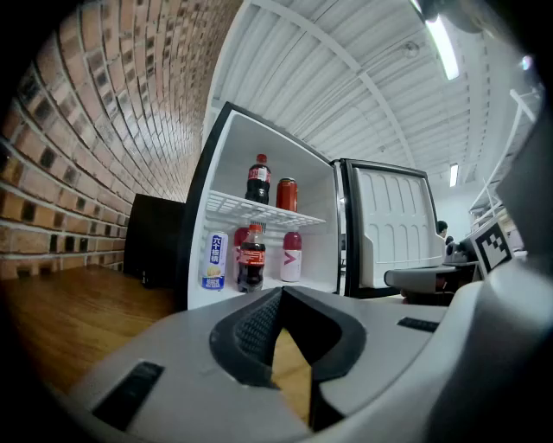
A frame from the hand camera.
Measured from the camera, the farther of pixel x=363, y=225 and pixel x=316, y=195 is pixel x=316, y=195.
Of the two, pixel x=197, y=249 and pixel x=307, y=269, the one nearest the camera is pixel x=197, y=249.
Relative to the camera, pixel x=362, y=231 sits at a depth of 0.34 m.
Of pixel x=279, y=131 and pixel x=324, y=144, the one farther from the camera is pixel x=324, y=144.
